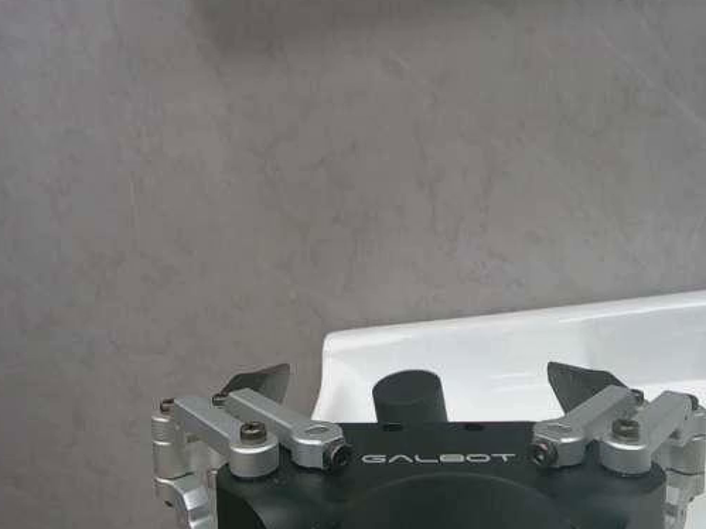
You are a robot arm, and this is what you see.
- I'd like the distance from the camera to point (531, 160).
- Approximately 42 centimeters.
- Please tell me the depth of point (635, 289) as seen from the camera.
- It's 44 centimeters away.
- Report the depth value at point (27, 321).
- I'd estimate 54 centimeters.
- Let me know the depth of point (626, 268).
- Estimated at 44 centimeters.
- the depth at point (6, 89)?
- Point (6, 89) sits about 48 centimeters away.
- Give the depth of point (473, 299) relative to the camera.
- It's 46 centimeters away.
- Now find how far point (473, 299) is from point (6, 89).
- 43 centimeters or so.
